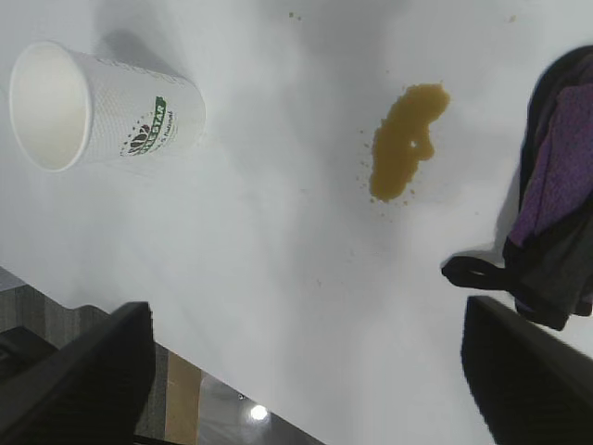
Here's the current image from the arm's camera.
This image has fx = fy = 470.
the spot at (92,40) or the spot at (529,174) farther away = The spot at (92,40)
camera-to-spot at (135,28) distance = 402 mm
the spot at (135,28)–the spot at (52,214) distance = 217 mm
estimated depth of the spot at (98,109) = 271 mm
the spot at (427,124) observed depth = 288 mm
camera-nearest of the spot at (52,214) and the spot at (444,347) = The spot at (444,347)
